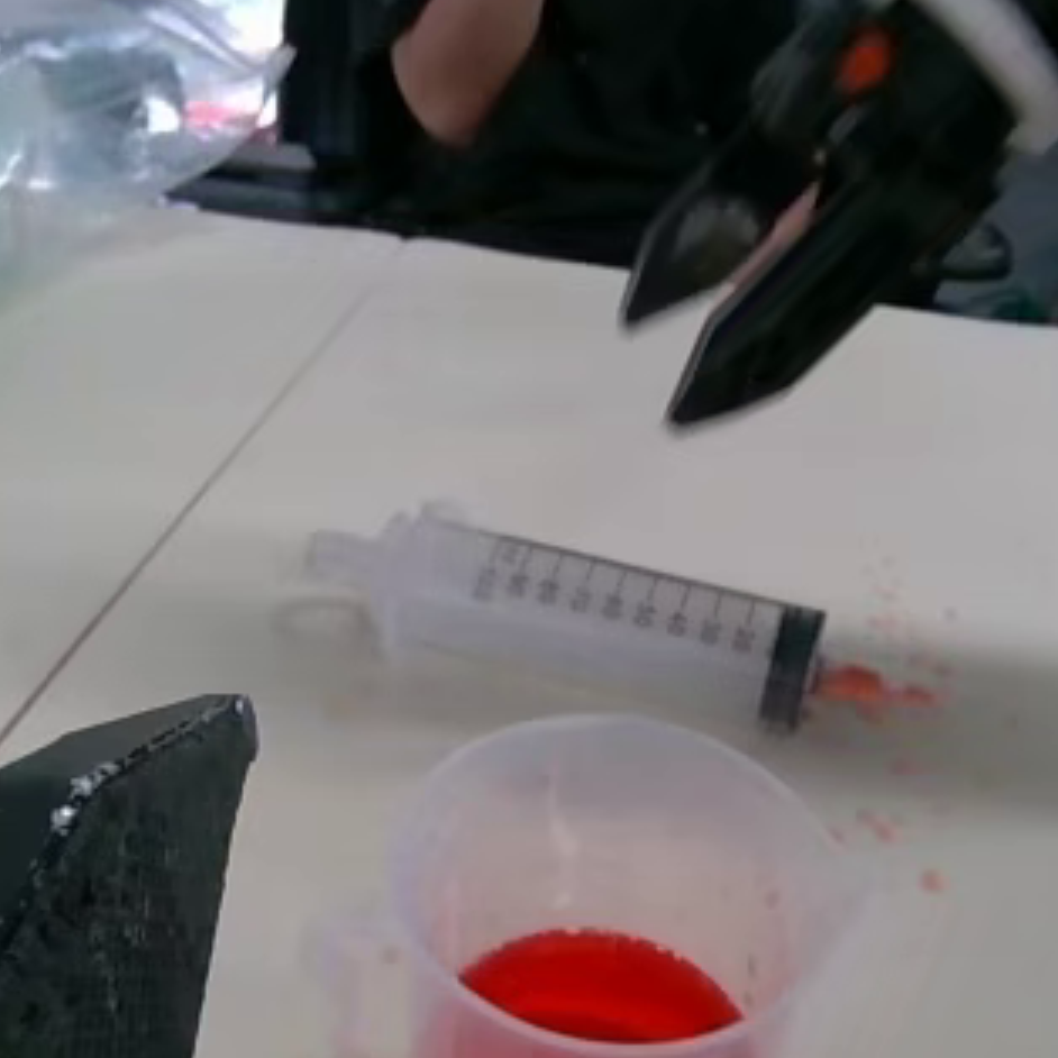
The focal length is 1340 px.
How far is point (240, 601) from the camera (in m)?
0.424
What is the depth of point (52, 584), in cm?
42.6
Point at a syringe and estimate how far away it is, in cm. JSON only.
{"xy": [446, 587], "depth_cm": 39.8}
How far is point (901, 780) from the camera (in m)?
0.380
